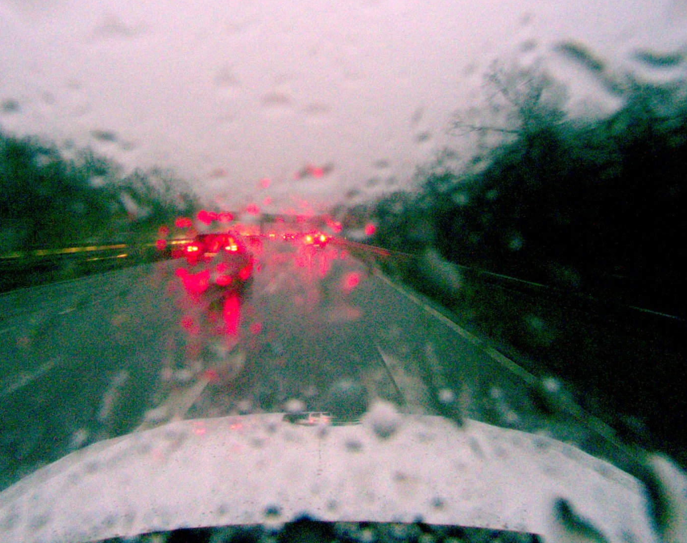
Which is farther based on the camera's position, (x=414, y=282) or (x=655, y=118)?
(x=655, y=118)

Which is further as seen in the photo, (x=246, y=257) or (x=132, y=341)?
(x=246, y=257)

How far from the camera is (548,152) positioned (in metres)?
19.4

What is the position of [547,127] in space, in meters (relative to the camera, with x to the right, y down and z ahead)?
(8.25, -5.80, 19.57)

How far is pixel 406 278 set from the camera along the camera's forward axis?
1530cm

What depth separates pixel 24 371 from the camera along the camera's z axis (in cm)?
528

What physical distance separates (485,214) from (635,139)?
6.13 metres

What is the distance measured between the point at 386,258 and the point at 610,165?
12.7 metres

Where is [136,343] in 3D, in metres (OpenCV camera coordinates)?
(-2.87, 0.98, 6.59)

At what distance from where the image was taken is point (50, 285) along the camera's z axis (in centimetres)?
1590

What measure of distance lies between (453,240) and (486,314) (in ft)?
97.3

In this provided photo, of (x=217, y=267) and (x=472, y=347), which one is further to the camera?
(x=217, y=267)

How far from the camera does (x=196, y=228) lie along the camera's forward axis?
1428 cm

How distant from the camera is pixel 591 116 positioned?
16.8 m

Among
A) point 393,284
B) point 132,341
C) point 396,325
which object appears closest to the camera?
point 132,341

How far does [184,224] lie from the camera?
46.3 feet

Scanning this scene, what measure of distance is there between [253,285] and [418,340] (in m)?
8.70

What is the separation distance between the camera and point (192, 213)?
14122 mm

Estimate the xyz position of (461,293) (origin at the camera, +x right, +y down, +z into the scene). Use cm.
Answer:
(263, 46, 1102)

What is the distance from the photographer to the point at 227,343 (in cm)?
658

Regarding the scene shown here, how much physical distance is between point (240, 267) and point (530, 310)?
8854 millimetres

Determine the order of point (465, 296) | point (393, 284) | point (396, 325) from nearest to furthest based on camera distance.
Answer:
point (396, 325) < point (465, 296) < point (393, 284)

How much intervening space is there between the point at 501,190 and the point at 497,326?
40.8ft
